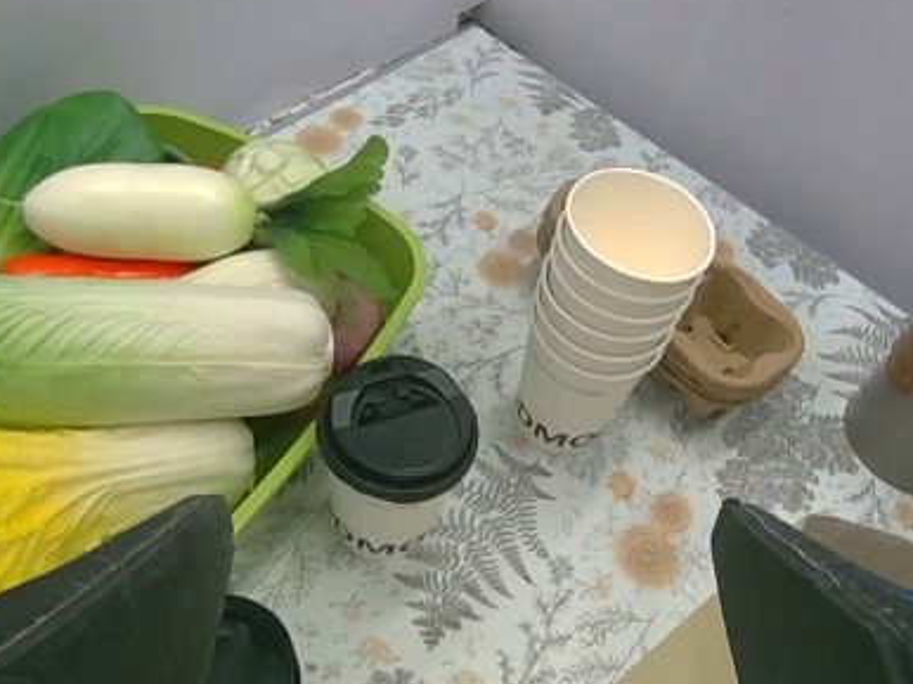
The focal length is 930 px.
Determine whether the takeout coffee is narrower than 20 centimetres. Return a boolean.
True
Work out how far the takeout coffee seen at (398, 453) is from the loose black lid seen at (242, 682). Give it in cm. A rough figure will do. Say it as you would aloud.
Fifteen centimetres
